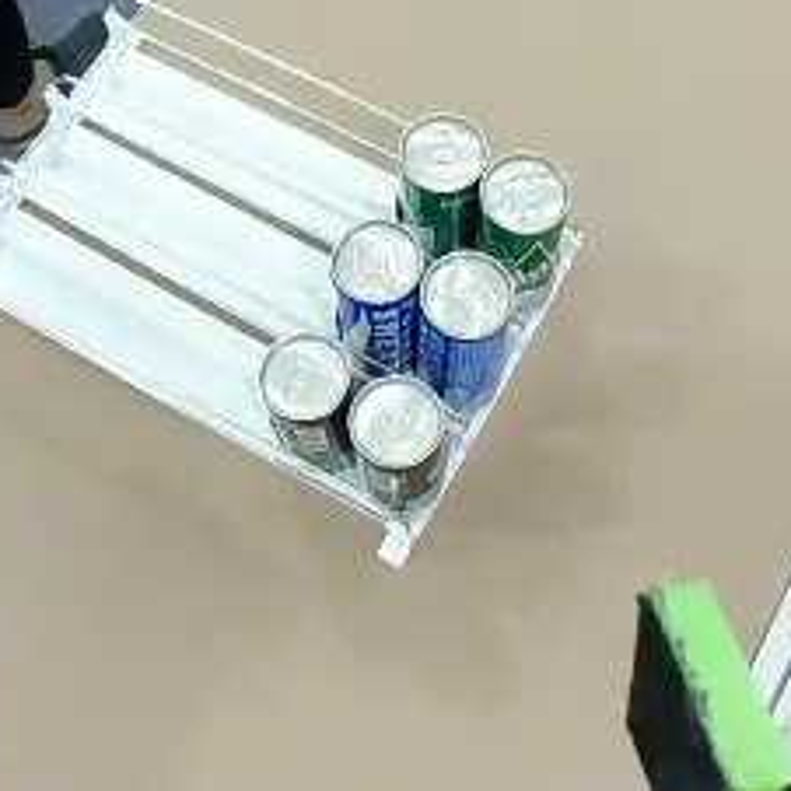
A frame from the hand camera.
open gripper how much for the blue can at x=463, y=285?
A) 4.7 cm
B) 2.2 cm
A) 4.7 cm
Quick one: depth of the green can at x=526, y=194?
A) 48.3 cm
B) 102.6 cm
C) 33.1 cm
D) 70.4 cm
D) 70.4 cm
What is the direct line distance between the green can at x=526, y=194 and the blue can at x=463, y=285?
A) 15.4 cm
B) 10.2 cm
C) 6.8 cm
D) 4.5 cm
C) 6.8 cm
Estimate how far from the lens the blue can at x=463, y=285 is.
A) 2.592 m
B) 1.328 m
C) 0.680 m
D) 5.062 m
C) 0.680 m
